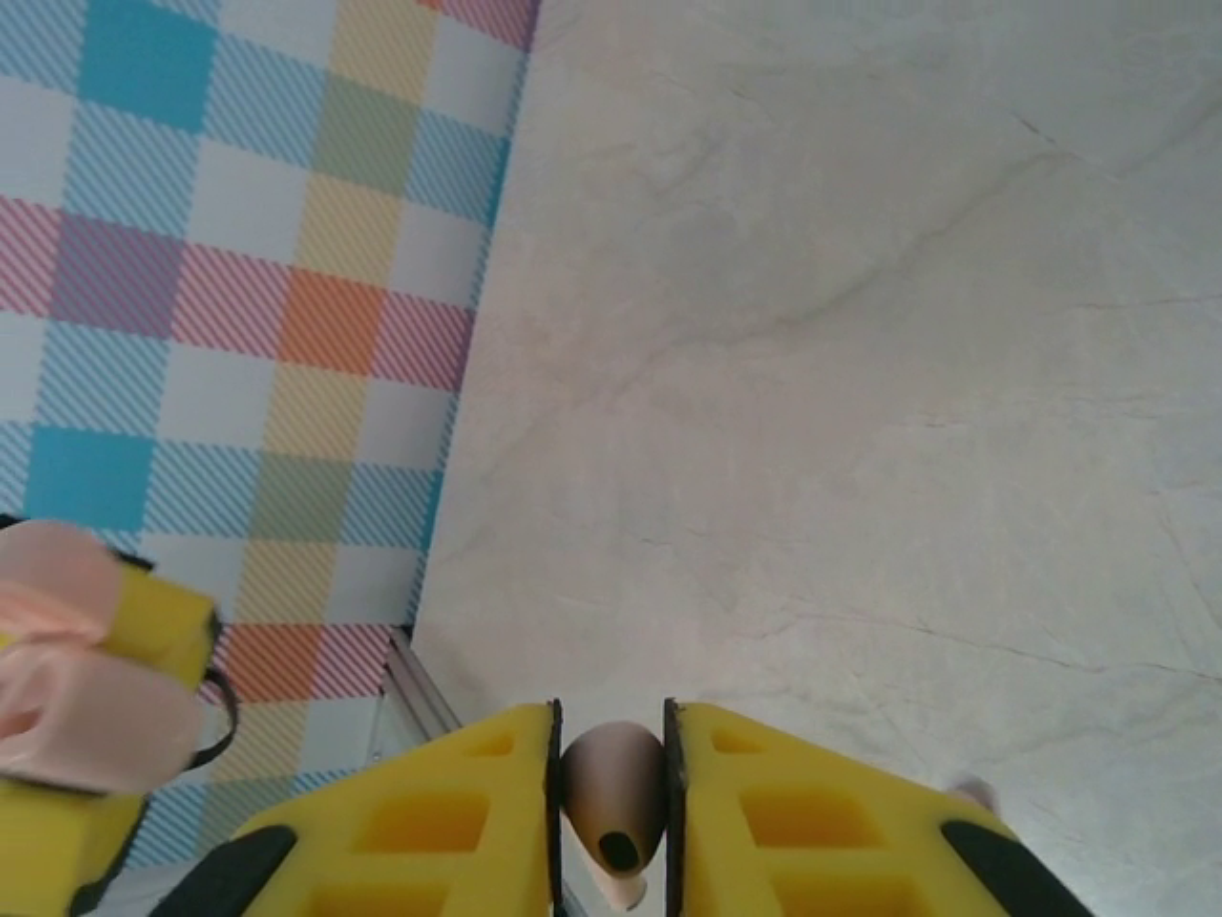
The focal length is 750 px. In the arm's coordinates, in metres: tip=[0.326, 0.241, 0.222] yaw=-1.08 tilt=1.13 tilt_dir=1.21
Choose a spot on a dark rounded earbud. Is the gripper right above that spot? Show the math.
Dark rounded earbud: pixel (611, 799)
Spot straight below the gripper: (613, 744)
Gap right in the picture ~ 0.007 m
Gap up in the picture ~ -0.005 m
Picture right, in the arm's axes = (cos(yaw), sin(yaw)) = (cos(-1.08), sin(-1.08)) = (0.471, -0.882)
Picture up, in the arm's axes = (-sin(yaw), cos(yaw)) = (0.882, 0.471)
Move = gap right * picture right + gap up * picture up = 0.007 * (0.471, -0.882) + (-0.005) * (0.882, 0.471) = (-0.001, -0.009) m
Goal = tip + move = (0.326, 0.241) + (-0.001, -0.009) = (0.325, 0.232) m
Distance to move = sqrt((-0.001)**2 + (-0.009)**2) = 0.009 m
Lined up (within 0.02 m)? 0.009 < 0.02, so yes
